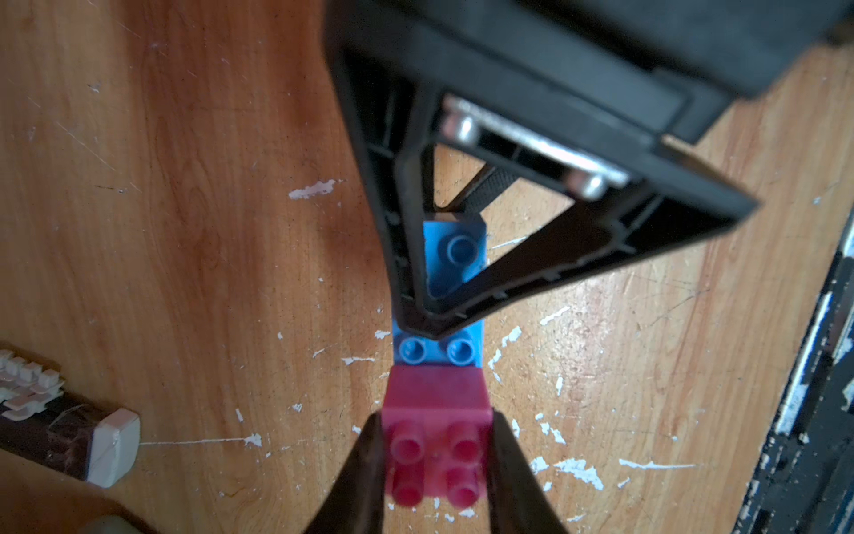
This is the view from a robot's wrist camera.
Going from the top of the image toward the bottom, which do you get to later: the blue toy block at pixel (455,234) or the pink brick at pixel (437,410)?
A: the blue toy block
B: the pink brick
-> B
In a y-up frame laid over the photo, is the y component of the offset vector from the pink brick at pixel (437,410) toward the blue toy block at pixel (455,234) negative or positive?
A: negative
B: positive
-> B
